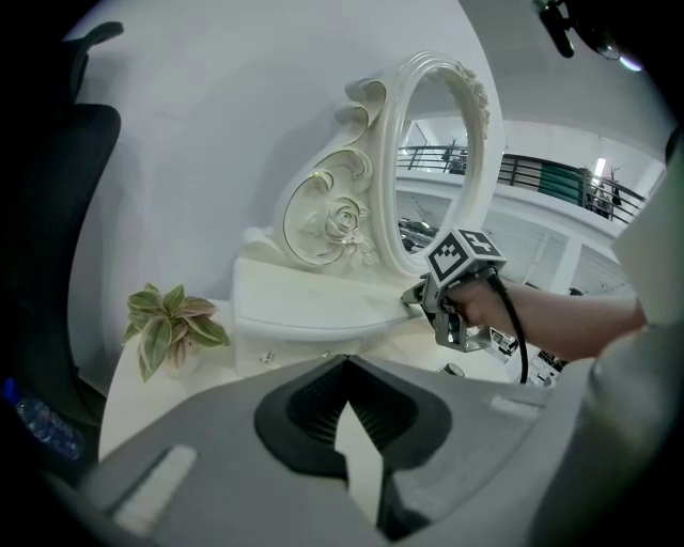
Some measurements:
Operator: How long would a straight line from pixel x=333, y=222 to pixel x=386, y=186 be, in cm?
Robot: Around 12 cm.
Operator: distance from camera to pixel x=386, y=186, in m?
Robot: Looks like 0.25 m.
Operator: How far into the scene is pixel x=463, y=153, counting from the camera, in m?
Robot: About 2.40 m from the camera.
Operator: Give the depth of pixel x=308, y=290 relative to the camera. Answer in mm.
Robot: The depth is 195 mm.
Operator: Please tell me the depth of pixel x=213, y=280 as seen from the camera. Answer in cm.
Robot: 24 cm or so.
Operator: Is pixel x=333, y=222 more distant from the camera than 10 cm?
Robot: Yes.
